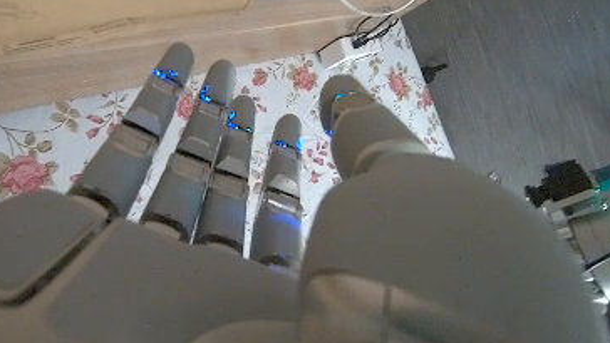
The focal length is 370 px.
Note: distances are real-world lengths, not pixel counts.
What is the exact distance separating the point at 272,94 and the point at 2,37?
2.067 feet

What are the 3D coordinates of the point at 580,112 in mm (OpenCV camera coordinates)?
(1263, -263, 2069)

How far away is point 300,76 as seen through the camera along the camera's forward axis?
0.873 m

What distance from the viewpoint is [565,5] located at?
1895mm

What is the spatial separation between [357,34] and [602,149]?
1.756 m

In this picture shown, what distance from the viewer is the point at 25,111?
486 mm

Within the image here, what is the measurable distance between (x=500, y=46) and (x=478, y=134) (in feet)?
1.483

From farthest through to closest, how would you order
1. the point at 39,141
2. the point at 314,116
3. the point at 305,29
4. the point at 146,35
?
1. the point at 314,116
2. the point at 305,29
3. the point at 39,141
4. the point at 146,35

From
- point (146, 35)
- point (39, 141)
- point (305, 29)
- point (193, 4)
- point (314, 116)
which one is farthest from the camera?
point (314, 116)

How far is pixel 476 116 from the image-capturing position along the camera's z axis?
2.264m

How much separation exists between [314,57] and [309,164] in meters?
0.253

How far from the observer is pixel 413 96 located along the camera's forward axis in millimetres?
1142

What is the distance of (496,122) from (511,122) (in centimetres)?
6.4

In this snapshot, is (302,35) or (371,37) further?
(371,37)

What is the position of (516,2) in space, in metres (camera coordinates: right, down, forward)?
(0.949, -0.730, 1.949)

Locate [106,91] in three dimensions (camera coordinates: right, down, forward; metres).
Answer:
(-0.328, -0.124, 0.559)

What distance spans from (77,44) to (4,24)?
58 mm

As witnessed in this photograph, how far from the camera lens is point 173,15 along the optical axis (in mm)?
267

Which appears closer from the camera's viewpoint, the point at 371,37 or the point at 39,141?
the point at 39,141

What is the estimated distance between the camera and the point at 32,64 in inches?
14.73

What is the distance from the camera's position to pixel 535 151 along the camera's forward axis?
222.4 cm

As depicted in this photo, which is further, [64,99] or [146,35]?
[64,99]

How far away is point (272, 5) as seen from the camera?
0.533 metres
